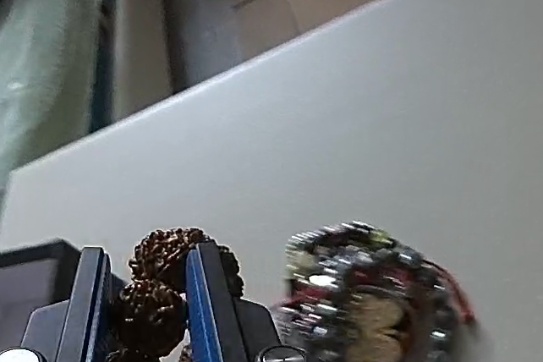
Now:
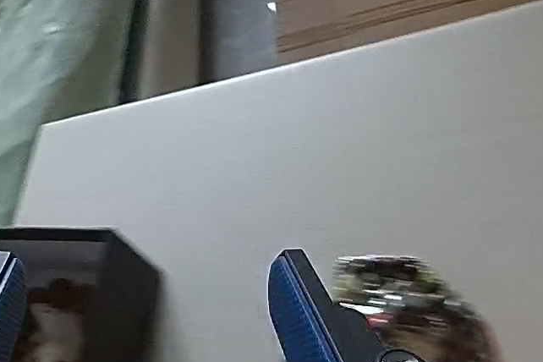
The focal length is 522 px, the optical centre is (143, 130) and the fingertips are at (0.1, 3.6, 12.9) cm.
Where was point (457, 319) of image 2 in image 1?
[414, 273]
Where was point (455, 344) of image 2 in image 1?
[416, 300]
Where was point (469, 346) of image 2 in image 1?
[434, 297]
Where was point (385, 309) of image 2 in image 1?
[337, 277]
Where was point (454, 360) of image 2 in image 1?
[418, 315]
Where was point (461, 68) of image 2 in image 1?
[398, 39]
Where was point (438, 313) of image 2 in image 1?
[394, 271]
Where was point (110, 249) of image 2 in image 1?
[60, 264]
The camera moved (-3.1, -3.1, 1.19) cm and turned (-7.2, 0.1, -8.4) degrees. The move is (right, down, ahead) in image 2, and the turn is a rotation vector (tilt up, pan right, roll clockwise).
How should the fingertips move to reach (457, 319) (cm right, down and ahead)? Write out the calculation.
Match in image 1: (414, 273)
Lens distortion: too large to triangulate
Depth ≈ 17.9 cm
Right of the camera ≈ 13.1 cm
Down from the camera ≈ 7.9 cm
Offset = (right, down, depth) - fingertips = (13.1, 7.9, 17.9) - (0.1, 3.6, 12.9) = (13.0, 4.3, 5.0) cm
If I closed now, would that point be between the fingertips? no
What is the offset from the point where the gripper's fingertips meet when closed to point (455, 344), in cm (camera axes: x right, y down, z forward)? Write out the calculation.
Match in image 1: (416, 300)
Lens distortion: too large to triangulate
Depth ≈ 17.5 cm
Right of the camera ≈ 12.9 cm
Down from the camera ≈ 8.9 cm
Offset = (right, down, depth) - fingertips = (12.9, 8.9, 17.5) - (0.1, 3.6, 12.9) = (12.8, 5.3, 4.6) cm
If I closed now, would that point be between the fingertips? no
